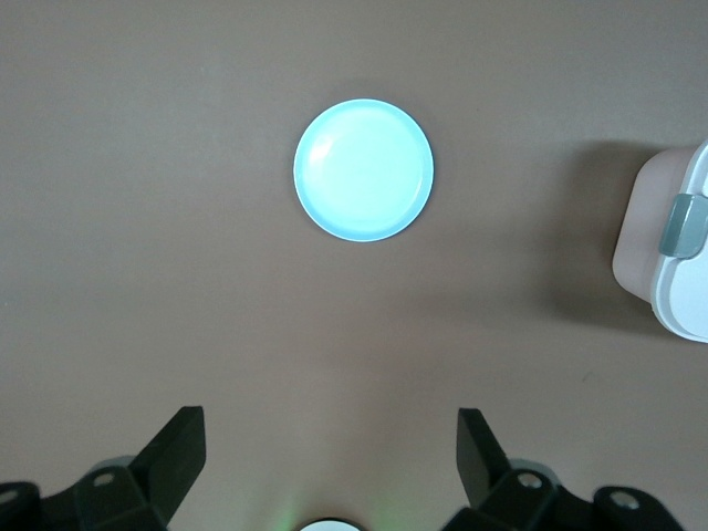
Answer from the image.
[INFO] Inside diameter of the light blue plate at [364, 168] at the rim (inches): 7
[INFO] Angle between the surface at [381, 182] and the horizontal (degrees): 1
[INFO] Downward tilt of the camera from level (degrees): 79
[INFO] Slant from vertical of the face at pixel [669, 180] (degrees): 8
